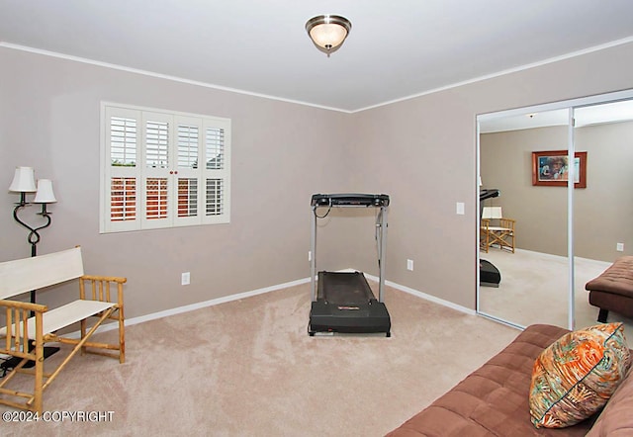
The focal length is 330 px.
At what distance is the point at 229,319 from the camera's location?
3258 millimetres

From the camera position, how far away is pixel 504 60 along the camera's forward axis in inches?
109

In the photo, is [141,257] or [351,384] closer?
[351,384]

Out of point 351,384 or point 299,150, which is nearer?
point 351,384

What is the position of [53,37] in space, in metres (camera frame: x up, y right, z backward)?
(1.31, -1.90, -2.36)

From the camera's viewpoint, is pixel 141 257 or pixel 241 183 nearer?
pixel 141 257

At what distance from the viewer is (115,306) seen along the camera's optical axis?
2461mm

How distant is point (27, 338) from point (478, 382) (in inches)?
98.0

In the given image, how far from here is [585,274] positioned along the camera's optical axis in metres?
2.75

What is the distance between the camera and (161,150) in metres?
3.20

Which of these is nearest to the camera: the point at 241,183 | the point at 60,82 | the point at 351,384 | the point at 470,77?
the point at 351,384

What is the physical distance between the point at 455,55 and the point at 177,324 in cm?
343

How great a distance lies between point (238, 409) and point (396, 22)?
2.63m

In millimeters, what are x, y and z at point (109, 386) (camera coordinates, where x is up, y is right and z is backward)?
(-1133, -1400, -2205)

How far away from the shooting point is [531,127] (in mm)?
2965

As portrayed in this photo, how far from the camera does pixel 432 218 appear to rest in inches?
147

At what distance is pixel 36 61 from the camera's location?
102 inches

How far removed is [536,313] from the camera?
3.03m

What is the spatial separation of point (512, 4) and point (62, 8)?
2.69 meters

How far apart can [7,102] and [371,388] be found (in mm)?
3443

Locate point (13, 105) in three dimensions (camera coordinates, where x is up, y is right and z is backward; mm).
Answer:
(879, -2352, -2531)

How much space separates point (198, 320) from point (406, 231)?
2.56 metres

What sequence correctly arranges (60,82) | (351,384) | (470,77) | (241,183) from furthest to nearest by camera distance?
(241,183) → (470,77) → (60,82) → (351,384)
